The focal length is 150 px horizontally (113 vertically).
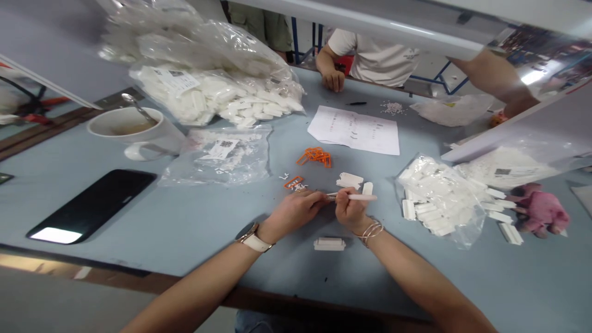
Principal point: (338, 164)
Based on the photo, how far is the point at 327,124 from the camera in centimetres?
46.3

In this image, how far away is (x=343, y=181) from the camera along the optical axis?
1.166 feet

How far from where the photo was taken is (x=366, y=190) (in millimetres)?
352

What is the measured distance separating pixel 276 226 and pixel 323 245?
0.332 ft

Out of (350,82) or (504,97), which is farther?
(350,82)

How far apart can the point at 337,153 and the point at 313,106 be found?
27.8cm

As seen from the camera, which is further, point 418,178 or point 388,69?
point 388,69

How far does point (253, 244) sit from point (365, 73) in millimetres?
993

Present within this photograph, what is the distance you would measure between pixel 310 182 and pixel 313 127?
22.7cm

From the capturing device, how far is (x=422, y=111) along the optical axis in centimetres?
59.2

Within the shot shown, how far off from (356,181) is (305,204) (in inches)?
5.84

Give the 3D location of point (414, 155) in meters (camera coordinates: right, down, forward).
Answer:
(0.241, -0.039, 0.462)

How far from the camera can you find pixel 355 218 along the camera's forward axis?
261mm

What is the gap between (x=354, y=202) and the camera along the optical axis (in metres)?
0.26

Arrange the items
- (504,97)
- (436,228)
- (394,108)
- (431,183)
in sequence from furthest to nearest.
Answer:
(394,108), (504,97), (431,183), (436,228)

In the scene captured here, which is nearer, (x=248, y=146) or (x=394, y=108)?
(x=248, y=146)

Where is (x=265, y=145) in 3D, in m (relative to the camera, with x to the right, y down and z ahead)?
(-0.196, -0.068, 0.396)

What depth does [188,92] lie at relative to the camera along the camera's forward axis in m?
0.33

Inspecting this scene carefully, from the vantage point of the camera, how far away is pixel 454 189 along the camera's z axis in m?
0.38

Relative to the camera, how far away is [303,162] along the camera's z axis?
390 mm

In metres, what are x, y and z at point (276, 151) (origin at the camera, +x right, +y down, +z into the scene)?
(-0.169, -0.049, 0.398)

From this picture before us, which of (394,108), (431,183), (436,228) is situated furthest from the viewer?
(394,108)

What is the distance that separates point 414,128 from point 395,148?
180 millimetres
